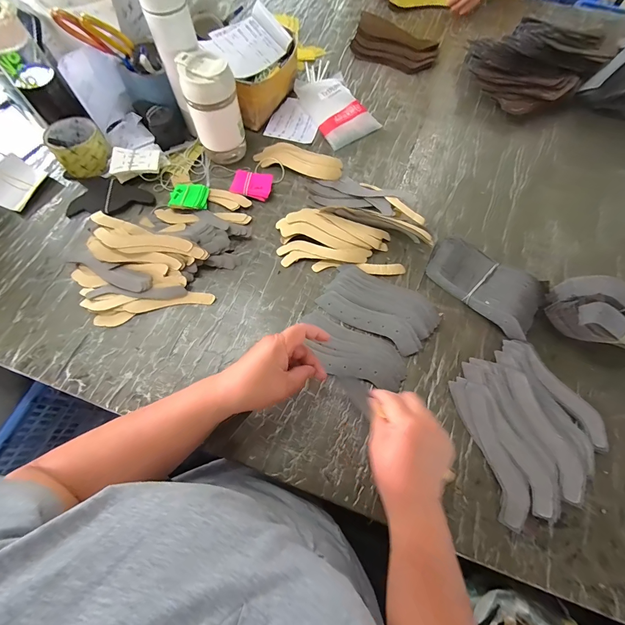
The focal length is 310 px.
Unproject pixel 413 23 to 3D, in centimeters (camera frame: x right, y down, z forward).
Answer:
(24.6, -70.6, 76.7)

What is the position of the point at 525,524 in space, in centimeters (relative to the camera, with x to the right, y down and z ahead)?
(25.2, 25.0, 37.1)

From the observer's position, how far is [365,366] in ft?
1.432

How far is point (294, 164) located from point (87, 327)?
1.442 ft

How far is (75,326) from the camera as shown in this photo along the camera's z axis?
0.471m

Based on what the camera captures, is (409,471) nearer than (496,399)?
Yes

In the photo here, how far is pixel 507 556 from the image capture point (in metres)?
0.358

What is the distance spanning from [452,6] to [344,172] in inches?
23.38

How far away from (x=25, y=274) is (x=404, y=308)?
1.970 ft

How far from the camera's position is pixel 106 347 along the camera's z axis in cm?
45.8

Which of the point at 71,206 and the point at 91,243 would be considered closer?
the point at 91,243

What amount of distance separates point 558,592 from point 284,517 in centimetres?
31.1

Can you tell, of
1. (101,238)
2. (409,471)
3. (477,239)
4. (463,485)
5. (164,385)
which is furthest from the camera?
(477,239)

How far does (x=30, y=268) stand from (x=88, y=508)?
456 millimetres

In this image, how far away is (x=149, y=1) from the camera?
0.423m

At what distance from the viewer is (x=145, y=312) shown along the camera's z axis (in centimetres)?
48.0

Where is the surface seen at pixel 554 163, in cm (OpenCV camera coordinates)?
(46.0, -28.2, 59.6)

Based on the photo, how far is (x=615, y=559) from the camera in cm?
35.7

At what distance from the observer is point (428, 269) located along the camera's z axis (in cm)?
50.7

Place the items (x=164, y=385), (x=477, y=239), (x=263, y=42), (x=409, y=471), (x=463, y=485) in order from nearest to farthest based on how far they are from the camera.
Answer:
1. (x=409, y=471)
2. (x=463, y=485)
3. (x=164, y=385)
4. (x=477, y=239)
5. (x=263, y=42)

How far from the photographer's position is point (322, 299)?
19.05 inches

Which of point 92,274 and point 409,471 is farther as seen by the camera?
point 92,274

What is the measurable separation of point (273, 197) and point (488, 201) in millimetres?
389
